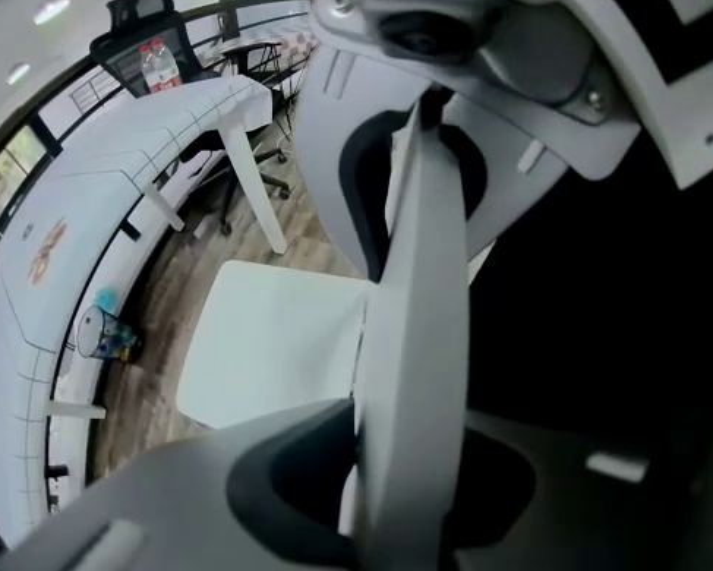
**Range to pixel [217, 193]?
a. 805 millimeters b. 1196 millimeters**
b. 1196 millimeters

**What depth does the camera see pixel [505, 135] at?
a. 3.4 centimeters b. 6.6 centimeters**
b. 6.6 centimeters

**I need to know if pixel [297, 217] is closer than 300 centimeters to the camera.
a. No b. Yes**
b. Yes

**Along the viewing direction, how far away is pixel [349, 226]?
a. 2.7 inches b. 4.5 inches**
b. 4.5 inches

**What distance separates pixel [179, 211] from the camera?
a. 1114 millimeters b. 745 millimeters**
a. 1114 millimeters

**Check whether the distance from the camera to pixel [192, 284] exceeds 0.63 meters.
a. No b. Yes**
b. Yes

